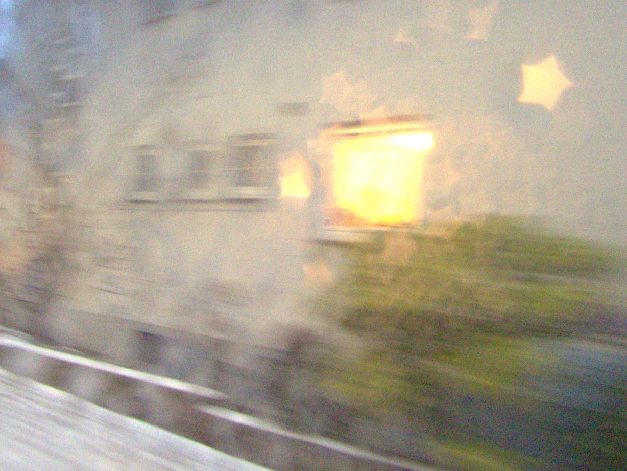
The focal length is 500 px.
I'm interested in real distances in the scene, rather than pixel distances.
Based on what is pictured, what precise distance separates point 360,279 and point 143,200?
5.06 m

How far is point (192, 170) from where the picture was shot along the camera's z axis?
708cm

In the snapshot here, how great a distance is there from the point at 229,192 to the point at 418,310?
155 inches

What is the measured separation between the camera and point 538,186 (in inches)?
190

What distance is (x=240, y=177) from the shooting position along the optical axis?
6637 mm

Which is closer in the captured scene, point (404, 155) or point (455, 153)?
point (455, 153)

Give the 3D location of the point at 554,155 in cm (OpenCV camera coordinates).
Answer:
(212, -68, 481)

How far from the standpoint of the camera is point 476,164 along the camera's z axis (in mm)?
5109

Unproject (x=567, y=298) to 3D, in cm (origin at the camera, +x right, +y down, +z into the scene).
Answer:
(141, 35, 299)

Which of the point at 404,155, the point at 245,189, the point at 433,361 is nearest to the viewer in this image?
the point at 433,361

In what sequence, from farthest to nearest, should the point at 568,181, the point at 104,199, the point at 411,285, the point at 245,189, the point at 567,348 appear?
the point at 104,199
the point at 245,189
the point at 568,181
the point at 567,348
the point at 411,285

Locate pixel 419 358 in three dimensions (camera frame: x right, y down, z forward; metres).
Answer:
(0.79, 0.90, 3.90)

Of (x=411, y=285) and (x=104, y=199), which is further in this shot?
(x=104, y=199)

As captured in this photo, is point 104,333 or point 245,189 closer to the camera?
point 245,189

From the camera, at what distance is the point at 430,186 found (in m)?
5.30

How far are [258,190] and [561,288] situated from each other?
389 cm

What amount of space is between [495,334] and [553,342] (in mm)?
570

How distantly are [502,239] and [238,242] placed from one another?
147 inches

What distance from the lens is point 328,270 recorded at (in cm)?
572

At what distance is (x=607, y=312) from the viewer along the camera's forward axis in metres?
2.99

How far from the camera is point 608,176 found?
459 centimetres

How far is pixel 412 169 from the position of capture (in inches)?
218

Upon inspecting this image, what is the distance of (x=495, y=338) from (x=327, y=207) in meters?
2.85
